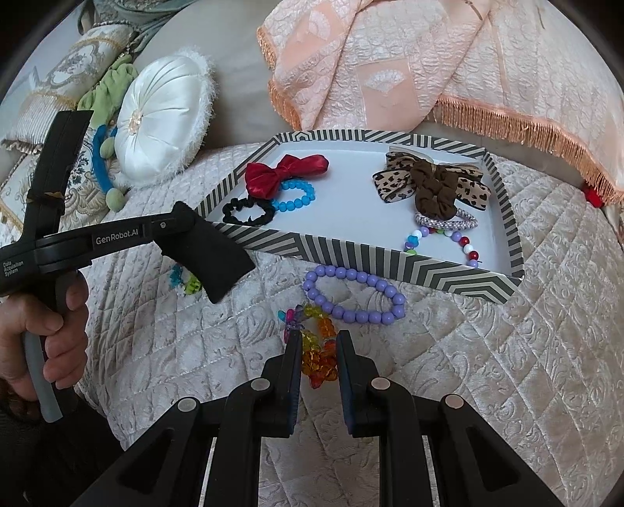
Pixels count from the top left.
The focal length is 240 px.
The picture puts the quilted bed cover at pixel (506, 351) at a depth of 127 millimetres.
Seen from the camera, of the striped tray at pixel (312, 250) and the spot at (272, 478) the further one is the striped tray at pixel (312, 250).
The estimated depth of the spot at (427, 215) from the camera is 202 millimetres.
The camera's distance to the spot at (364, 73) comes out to 287 millimetres.
